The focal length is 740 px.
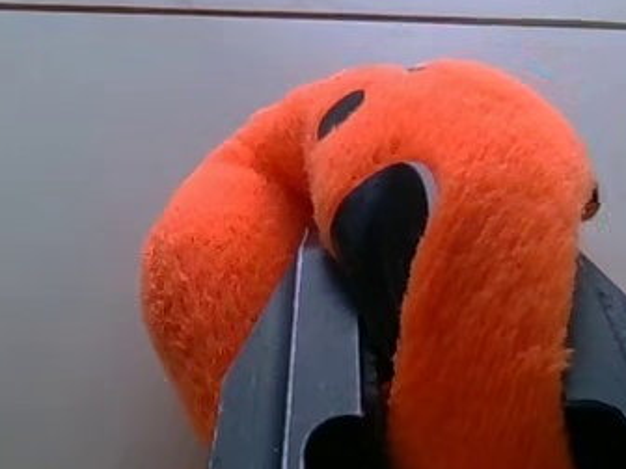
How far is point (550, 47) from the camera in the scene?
6.26 inches

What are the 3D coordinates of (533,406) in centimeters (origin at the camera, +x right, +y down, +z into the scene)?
(1.8, 1.4, 6.2)

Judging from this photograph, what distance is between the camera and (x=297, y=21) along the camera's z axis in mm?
165

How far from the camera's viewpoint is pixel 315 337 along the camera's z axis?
0.070m

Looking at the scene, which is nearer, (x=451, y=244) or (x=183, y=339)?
(x=451, y=244)

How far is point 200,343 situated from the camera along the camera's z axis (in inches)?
3.54

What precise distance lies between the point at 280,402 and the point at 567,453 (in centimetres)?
2.5

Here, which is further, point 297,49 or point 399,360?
point 297,49

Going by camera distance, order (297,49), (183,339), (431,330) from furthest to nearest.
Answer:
1. (297,49)
2. (183,339)
3. (431,330)

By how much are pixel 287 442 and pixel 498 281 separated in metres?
0.022

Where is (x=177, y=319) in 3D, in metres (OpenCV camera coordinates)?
(-0.017, 0.010, 0.092)

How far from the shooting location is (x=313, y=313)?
0.073m

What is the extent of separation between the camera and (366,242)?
0.074 metres

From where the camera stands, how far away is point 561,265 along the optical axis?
0.215 ft

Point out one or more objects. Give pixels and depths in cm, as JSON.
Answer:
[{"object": "orange toy", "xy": [474, 194], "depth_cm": 6.7}]

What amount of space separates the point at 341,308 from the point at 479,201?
0.057ft

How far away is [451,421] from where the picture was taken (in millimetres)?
63

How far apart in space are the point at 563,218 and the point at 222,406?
0.035 meters
